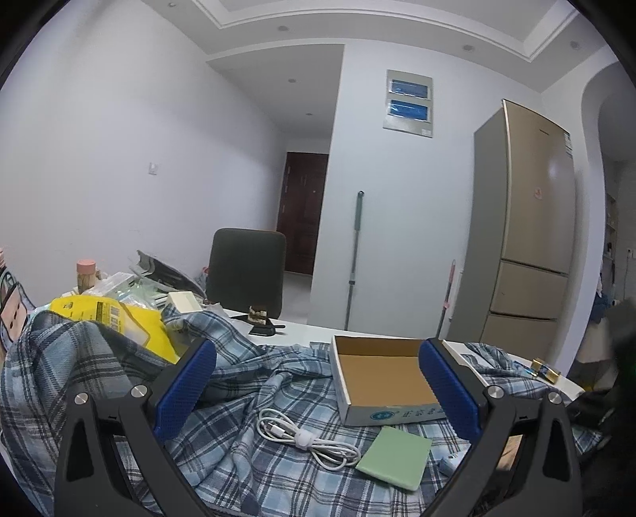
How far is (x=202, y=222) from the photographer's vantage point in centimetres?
224.1

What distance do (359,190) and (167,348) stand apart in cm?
137.0

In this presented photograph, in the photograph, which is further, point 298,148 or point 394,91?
point 298,148

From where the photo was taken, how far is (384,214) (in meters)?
1.434

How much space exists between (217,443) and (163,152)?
6.615ft

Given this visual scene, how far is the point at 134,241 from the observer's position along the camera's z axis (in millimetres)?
1395

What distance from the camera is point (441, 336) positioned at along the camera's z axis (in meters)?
1.457

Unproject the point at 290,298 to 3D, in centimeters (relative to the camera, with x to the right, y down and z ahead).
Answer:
(-36.6, 40.0, 327.1)

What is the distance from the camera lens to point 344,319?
1.565 m

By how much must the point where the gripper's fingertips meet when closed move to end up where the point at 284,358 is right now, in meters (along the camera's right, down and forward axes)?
(-0.054, 0.113, 0.251)

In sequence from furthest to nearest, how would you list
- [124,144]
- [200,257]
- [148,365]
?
[200,257] → [124,144] → [148,365]

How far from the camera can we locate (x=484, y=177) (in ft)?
3.600

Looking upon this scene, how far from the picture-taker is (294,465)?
18.9 cm

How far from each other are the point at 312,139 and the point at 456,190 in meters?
3.373

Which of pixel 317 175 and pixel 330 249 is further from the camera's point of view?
pixel 317 175

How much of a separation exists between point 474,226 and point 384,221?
1.892 ft

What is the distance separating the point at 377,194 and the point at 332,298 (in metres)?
0.718

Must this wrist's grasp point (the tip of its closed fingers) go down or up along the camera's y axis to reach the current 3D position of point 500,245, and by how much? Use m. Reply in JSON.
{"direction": "up", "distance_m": 0.142}

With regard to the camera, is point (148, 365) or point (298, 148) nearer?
point (148, 365)

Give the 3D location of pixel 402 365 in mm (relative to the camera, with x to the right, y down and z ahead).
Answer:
(159, 183, 415)

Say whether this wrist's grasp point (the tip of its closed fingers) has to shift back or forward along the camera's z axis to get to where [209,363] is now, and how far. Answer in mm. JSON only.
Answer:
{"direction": "back", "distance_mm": 30}

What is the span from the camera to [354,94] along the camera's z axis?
1.334 m

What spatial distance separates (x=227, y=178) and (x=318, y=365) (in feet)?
8.698

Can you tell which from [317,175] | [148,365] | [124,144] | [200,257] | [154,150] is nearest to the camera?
[148,365]

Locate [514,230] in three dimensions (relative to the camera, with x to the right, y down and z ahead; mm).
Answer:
(898, -171, 839)

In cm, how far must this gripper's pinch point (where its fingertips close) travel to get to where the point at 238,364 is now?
17.9

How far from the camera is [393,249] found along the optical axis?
4.761 feet
